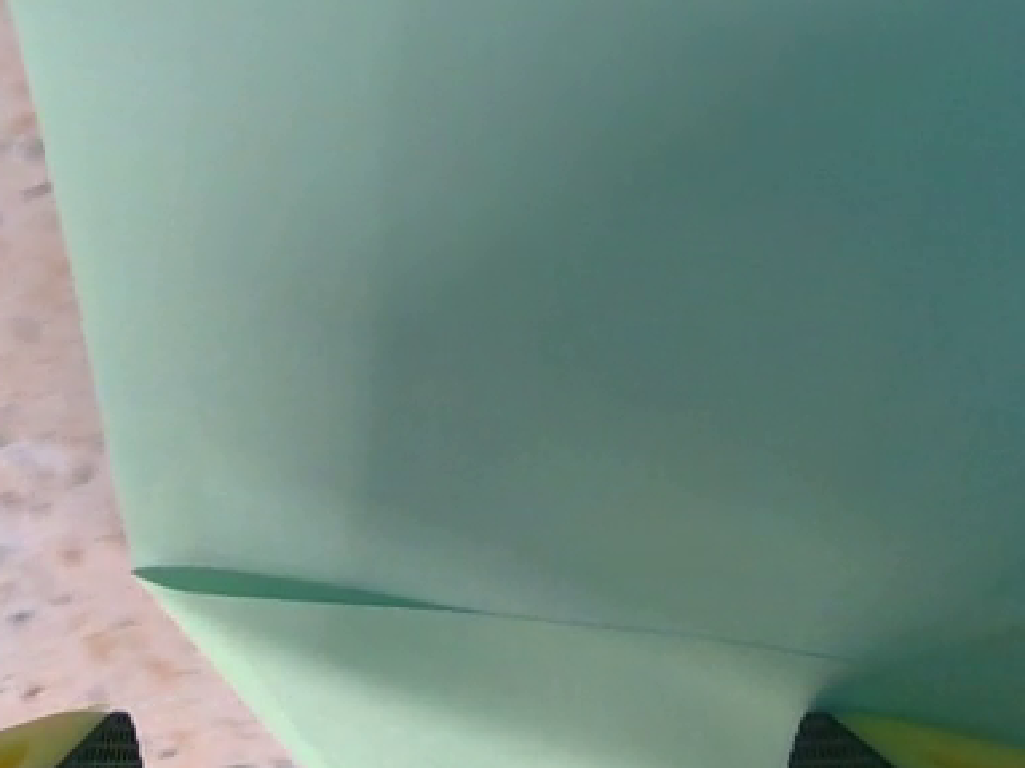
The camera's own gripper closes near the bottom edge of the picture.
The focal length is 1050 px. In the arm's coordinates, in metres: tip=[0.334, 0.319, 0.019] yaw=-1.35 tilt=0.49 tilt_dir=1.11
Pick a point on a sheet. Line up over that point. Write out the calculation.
Sheet: pixel (533, 231)
Going straight down, the gripper lands at: (511, 712)
Gap right in the image ~ 0.003 m
Gap up in the image ~ 0.046 m
Image right, in the arm's axes = (cos(yaw), sin(yaw)) = (cos(-1.35), sin(-1.35)) = (0.219, -0.976)
Image up, in the arm's axes = (-sin(yaw), cos(yaw)) = (0.976, 0.219)
Move = gap right * image right + gap up * image up = 0.003 * (0.219, -0.976) + 0.046 * (0.976, 0.219) = (0.046, 0.007) m
New position = tip + move = (0.334, 0.319) + (0.046, 0.007) = (0.380, 0.326) m
Distance to move = sqrt(0.046**2 + 0.007**2) = 0.047 m
Lined up already (within 0.02 m)? 0.047 >= 0.02, so no
